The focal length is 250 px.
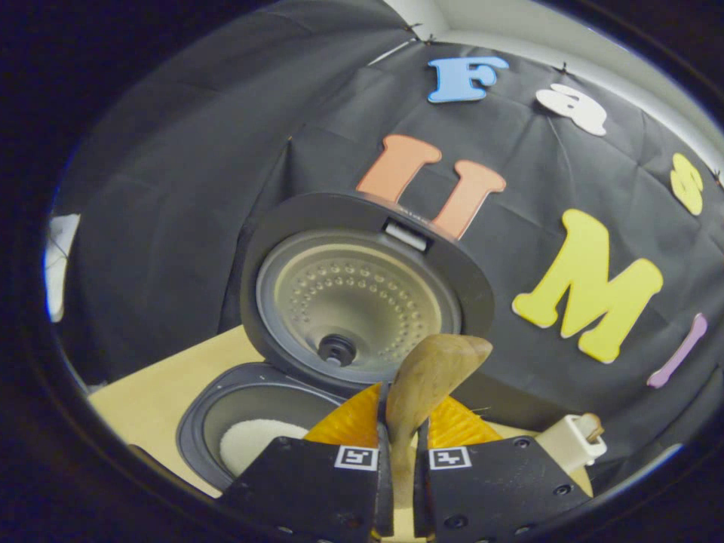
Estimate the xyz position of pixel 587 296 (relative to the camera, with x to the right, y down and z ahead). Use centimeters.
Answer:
(48.6, 4.8, 37.7)

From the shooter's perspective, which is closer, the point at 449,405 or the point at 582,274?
the point at 449,405

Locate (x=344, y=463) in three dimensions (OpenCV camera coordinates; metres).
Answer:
(-0.009, 0.068, 0.056)

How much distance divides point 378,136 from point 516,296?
565 millimetres

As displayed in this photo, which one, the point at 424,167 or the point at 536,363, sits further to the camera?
the point at 424,167

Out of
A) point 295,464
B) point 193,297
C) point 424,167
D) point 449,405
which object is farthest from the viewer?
point 193,297

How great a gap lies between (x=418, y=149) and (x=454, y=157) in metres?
0.091

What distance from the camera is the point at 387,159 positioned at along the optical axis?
1.889ft

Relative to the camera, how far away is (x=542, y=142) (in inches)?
16.66

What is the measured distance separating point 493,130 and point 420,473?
0.719m

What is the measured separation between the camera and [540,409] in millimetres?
408

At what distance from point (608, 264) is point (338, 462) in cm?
63.8

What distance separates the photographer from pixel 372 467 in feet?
0.177

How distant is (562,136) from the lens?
393 millimetres

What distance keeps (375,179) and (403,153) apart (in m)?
0.106

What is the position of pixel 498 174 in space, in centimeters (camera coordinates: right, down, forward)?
(30.3, -26.7, 47.9)

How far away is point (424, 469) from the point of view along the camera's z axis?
2.11 inches

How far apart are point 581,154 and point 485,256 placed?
428 millimetres

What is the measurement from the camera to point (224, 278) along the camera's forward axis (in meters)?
0.709

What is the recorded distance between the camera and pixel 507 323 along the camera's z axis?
453 millimetres

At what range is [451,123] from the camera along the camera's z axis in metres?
0.518

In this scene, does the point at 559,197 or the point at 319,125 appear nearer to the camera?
the point at 559,197

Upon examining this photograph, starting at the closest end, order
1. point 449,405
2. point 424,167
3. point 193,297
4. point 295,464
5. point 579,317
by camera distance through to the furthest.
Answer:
point 295,464
point 449,405
point 579,317
point 424,167
point 193,297
